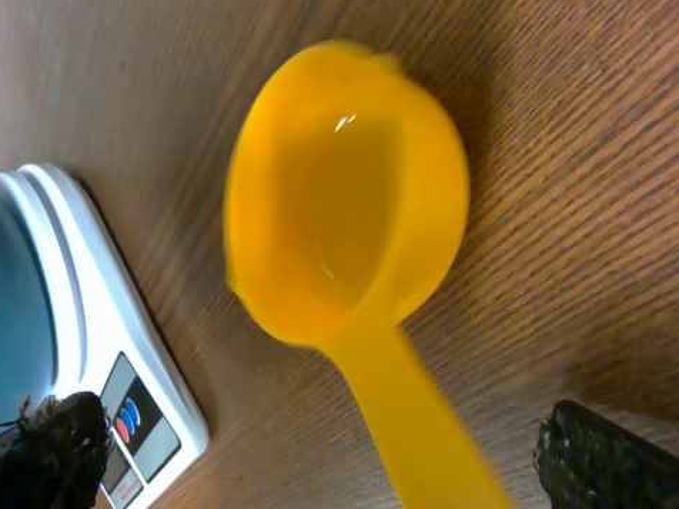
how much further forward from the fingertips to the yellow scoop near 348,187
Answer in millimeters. 47 mm
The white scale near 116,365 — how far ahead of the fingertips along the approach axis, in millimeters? 118 mm
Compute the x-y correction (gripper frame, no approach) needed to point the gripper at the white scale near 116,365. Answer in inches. 4.3 in to the left / 3.2 in down
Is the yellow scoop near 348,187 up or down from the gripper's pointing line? up
